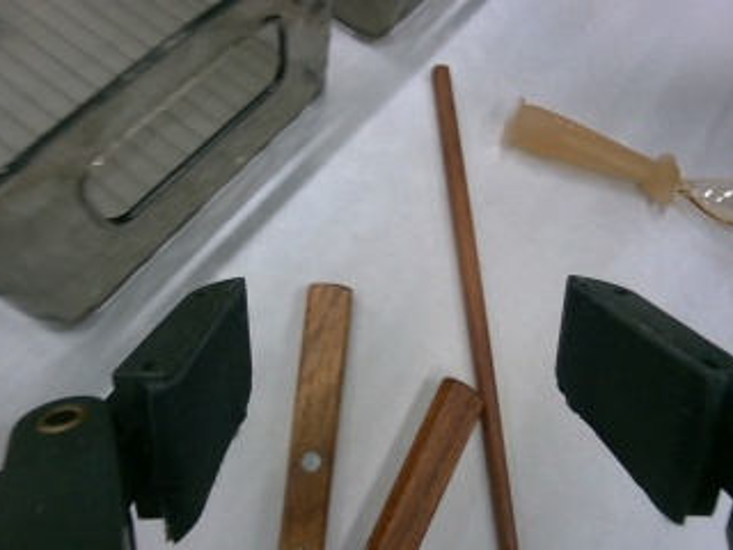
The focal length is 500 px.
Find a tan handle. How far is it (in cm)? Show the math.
Pixel: (544, 131)
Opposite edges: (512, 120), (679, 184)
Size in the image = √((679 - 512)² + (184 - 120)²) = 179 px
Real size ≈ 7.9 cm
Distance from the camera = focal length · real size / size in the image = 500 · 7.9 / 179 = 22.1 cm
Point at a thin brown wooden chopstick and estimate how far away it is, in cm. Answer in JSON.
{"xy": [461, 216], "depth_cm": 20.4}
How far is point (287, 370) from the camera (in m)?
0.18
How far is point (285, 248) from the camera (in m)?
0.19
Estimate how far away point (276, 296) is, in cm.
18.5
